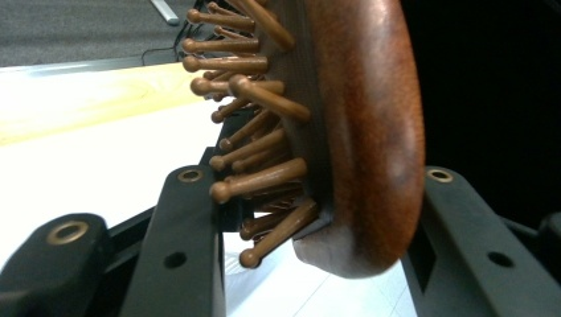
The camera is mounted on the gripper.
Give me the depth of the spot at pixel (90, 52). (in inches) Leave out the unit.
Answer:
46.1
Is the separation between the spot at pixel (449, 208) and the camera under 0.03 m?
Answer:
no
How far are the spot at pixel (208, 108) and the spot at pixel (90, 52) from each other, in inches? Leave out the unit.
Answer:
42.4
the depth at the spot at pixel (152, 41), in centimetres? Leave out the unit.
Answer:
138.9
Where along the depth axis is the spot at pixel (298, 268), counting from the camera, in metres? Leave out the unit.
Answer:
0.346
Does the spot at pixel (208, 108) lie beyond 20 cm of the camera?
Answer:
yes
